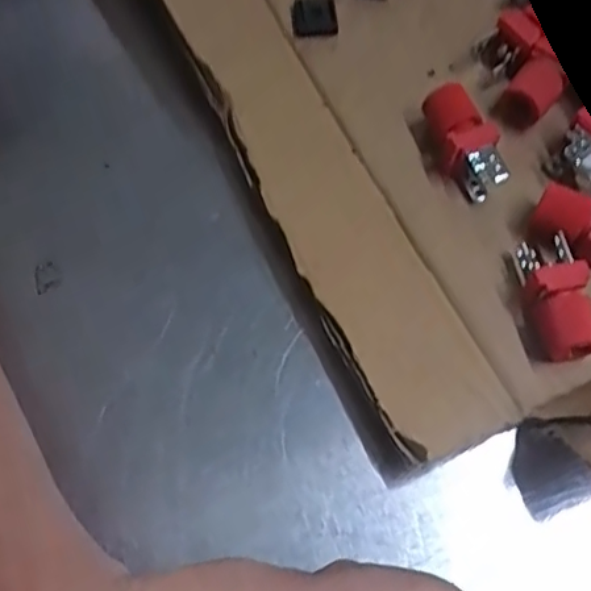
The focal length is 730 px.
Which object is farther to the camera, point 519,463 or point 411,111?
point 411,111

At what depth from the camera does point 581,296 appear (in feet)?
0.599

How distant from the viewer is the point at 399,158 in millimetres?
216

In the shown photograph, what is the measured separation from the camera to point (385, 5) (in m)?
0.242

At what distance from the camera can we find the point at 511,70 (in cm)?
22.2

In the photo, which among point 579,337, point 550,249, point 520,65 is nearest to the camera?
point 579,337

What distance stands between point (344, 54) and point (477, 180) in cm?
6.3

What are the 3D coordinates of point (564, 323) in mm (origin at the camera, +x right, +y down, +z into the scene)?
(67, 7, 180)

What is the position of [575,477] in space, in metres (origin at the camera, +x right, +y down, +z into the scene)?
(0.074, 0.048, 0.191)

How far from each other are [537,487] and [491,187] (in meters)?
0.084

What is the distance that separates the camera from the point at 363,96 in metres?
0.225

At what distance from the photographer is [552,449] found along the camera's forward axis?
18.4 centimetres

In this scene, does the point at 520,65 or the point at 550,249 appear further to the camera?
the point at 520,65

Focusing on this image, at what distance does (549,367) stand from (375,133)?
0.280ft

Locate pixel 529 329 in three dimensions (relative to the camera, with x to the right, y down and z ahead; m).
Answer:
(0.062, 0.009, 0.191)

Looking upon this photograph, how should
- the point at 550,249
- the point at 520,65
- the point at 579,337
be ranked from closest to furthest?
1. the point at 579,337
2. the point at 550,249
3. the point at 520,65

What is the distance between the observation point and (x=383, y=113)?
223 millimetres

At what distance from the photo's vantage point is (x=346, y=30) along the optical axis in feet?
0.774

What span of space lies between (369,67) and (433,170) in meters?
0.040

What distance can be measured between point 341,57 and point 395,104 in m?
0.025

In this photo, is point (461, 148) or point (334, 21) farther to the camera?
point (334, 21)

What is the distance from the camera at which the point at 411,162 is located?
0.216 metres

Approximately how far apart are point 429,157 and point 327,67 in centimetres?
4.6
